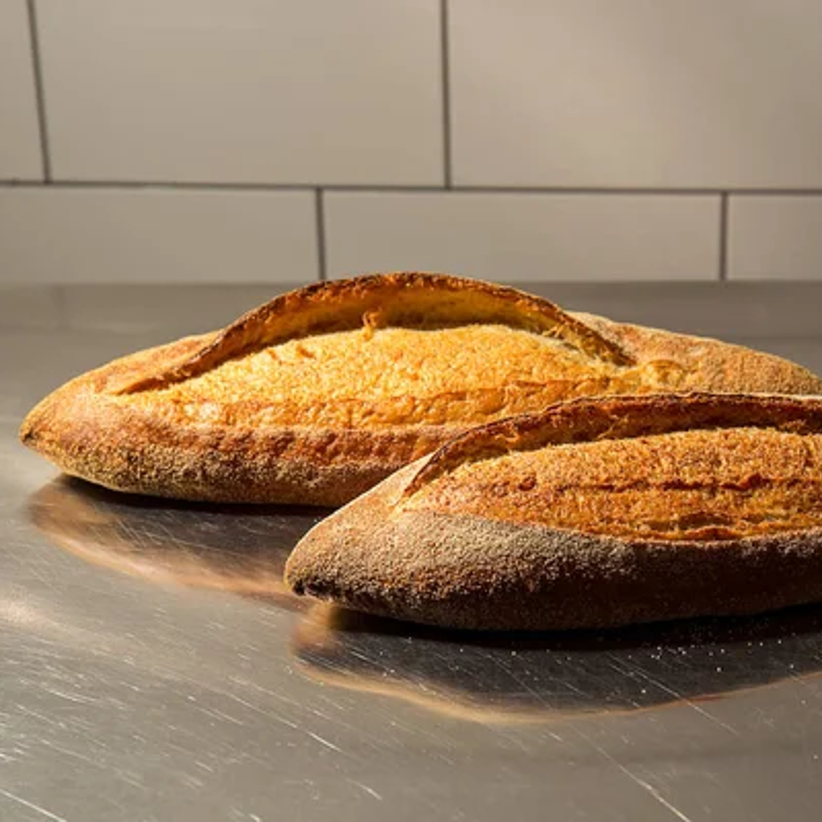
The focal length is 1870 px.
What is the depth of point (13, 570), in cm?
63.9
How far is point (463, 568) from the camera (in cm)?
58.0
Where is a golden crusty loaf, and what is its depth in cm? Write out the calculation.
Pixel: (360, 385)
Endpoints: (21, 434), (816, 379)
Size in pixels = sqrt((816 - 21)^2 + (434 - 379)^2) = 797 px
True size ≈ 30.0 cm
Distance from the camera = focal length * true size / size in pixels = 1870 * 30.0 / 797 = 70.4 cm
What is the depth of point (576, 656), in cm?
57.8
